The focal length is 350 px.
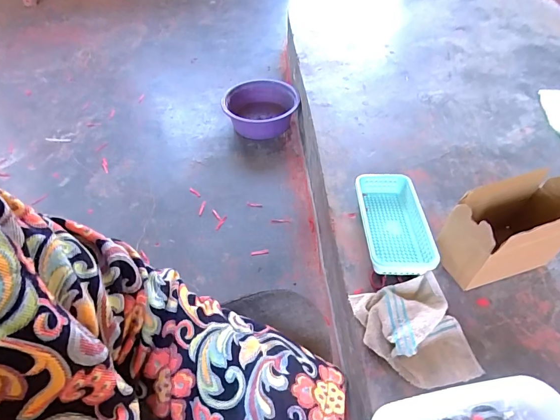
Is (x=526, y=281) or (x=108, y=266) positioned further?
(x=526, y=281)

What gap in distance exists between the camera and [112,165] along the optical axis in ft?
4.23

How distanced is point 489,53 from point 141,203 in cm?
136.6

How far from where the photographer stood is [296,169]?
4.021 feet

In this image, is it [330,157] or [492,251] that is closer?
[492,251]

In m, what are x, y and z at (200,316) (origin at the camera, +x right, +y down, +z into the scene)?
(-0.074, 0.098, 0.322)

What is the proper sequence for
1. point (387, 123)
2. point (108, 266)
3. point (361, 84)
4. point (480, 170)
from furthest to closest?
1. point (361, 84)
2. point (387, 123)
3. point (480, 170)
4. point (108, 266)

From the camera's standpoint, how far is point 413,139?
1.03 meters

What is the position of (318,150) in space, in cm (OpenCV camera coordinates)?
(10.8, -16.9, 101.1)

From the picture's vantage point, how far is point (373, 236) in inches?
31.68

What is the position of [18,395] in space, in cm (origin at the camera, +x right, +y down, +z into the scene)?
(-13.9, 9.9, 17.8)

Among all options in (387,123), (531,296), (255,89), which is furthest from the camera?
(255,89)

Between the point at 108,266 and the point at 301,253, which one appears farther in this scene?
the point at 301,253

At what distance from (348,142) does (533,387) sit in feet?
2.34

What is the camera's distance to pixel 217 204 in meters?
1.14

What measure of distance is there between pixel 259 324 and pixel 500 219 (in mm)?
614

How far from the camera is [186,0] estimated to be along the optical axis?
2.49 m

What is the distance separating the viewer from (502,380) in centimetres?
56.0

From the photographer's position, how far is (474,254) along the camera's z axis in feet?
2.17

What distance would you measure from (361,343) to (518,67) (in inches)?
46.59

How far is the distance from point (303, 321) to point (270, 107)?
1.20 metres

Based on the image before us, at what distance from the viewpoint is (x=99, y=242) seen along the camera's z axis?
27.9cm

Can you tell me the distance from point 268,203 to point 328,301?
0.37 m
